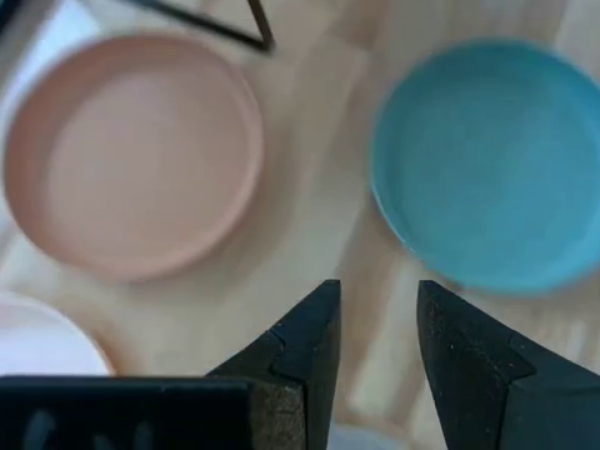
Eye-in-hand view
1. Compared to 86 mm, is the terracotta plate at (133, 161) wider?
yes
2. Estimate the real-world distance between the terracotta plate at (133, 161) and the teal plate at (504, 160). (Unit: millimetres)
Looks like 278 mm.
